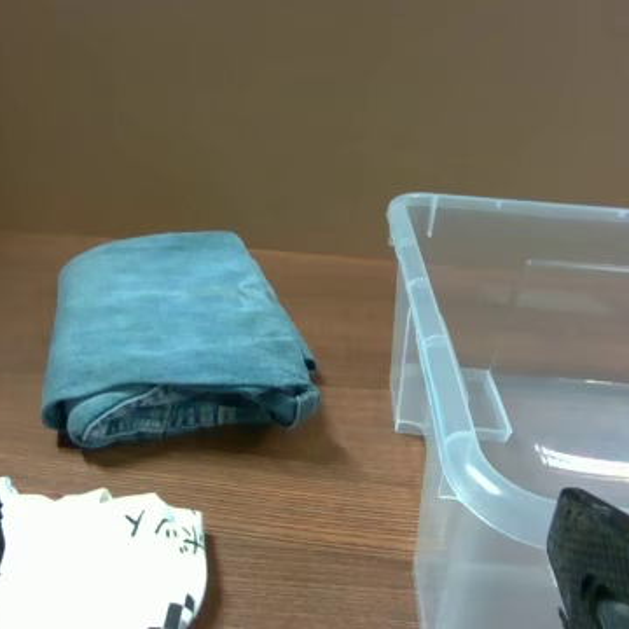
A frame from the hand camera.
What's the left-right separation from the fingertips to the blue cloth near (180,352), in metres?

left 0.063

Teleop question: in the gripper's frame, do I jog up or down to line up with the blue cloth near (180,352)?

down

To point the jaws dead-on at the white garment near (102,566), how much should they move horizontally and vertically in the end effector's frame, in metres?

left 0.076, down 0.131

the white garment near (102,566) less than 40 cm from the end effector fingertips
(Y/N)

Y

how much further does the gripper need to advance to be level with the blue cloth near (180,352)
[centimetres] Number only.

24.0

